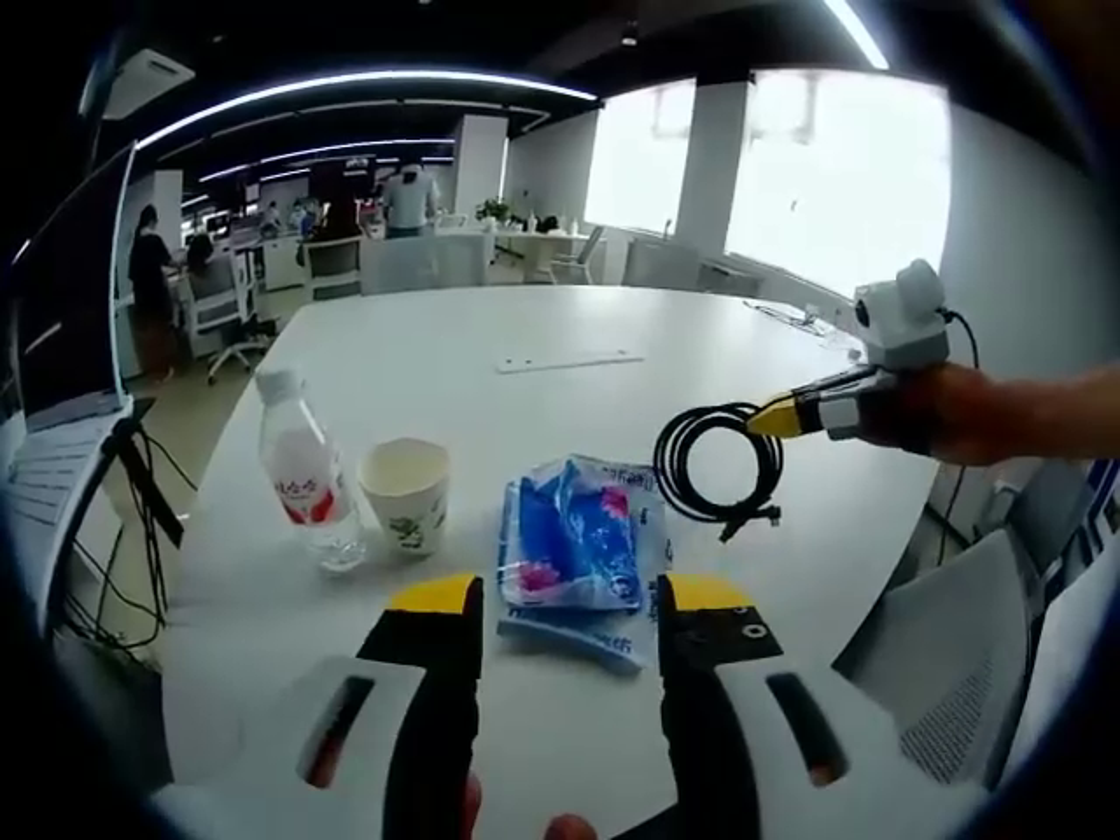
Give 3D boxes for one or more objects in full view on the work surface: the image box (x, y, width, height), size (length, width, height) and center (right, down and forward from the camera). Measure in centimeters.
paper cup: [359, 438, 91, 118], [7.1, 6.4, 8.0], [-12.3, 6.9, 27.6] cm
blue plastic package: [500, 457, 142, 154], [13.6, 10.0, 4.3], [1.1, 9.6, 29.3] cm

